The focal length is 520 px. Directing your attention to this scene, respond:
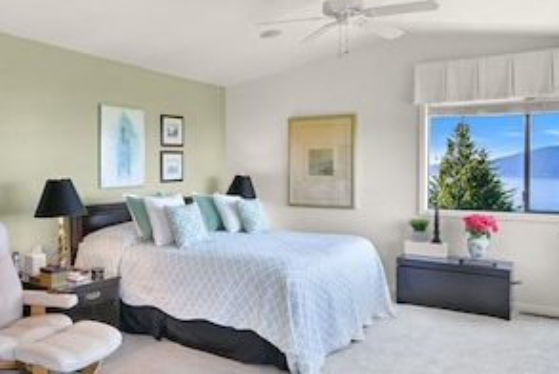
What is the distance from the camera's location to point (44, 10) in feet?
11.6

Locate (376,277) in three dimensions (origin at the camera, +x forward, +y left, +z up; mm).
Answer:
(4775, -800, -778)

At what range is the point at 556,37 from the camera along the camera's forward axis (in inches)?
203

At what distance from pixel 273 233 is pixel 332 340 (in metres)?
1.39

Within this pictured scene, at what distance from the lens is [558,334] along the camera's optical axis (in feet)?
15.3

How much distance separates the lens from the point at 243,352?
3700 mm

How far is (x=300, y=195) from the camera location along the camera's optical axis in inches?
248

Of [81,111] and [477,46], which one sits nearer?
[81,111]

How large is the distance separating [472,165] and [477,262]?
1047 mm

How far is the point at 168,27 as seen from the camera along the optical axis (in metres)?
4.31

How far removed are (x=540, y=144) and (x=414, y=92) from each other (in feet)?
4.12

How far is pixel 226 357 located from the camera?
3778 mm

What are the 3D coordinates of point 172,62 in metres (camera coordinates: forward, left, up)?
(5.25, 1.12, 1.29)

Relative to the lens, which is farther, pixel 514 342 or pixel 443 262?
pixel 443 262

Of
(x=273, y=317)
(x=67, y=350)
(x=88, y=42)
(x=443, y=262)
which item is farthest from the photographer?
(x=443, y=262)

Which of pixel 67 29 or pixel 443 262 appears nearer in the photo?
pixel 67 29

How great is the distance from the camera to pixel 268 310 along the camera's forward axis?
3563 millimetres

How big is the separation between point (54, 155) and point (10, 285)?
1386mm

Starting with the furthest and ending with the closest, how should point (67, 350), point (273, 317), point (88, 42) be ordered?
point (88, 42), point (273, 317), point (67, 350)

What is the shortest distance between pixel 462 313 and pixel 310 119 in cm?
255

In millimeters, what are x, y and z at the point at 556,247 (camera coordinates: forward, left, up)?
(5334, -2487, -541)

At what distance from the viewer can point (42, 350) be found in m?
2.65

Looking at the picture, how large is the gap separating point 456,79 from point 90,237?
3.81m
